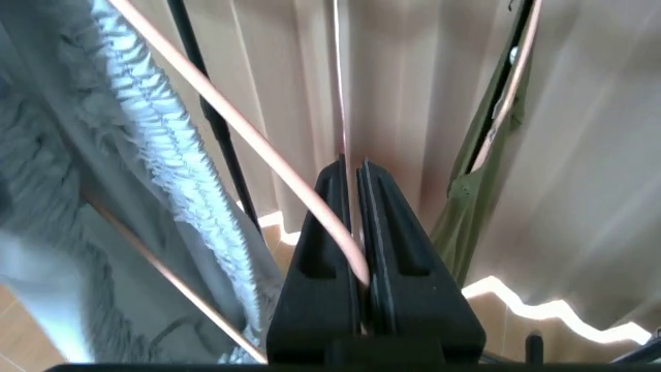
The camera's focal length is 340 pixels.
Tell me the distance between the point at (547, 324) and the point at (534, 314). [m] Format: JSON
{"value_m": 0.042}
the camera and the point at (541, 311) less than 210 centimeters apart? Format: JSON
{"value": true}
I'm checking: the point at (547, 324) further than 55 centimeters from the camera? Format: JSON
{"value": true}
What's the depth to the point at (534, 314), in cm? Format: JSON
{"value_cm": 101.2}
